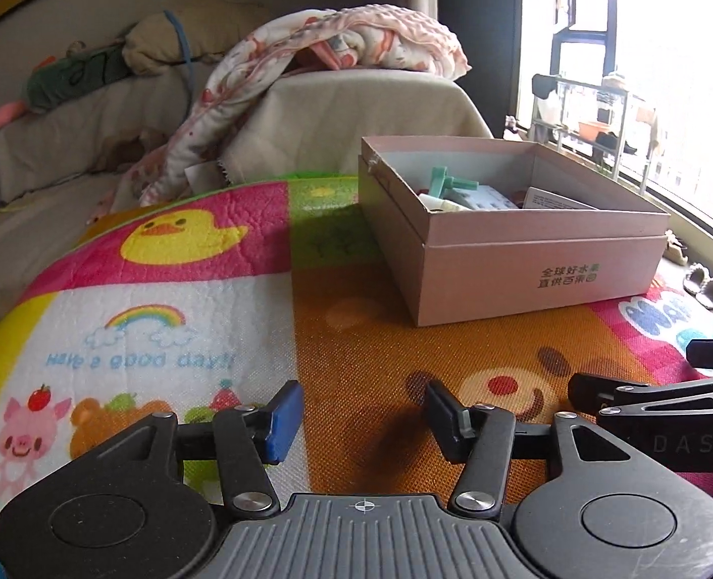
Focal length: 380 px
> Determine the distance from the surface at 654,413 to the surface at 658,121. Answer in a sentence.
The distance of the surface at 654,413 from the surface at 658,121 is about 2290 mm.
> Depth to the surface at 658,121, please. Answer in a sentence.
The surface at 658,121 has a depth from the camera of 1435 mm.
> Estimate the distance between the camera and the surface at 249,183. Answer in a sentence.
The camera sees the surface at 249,183 at a depth of 431 mm.
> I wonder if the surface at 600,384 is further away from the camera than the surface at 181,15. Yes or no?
no
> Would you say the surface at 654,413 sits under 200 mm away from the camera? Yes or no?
yes
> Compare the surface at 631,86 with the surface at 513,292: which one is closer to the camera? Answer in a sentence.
Looking at the surface at 631,86 and the surface at 513,292, what sits nearer the lens is the surface at 513,292.
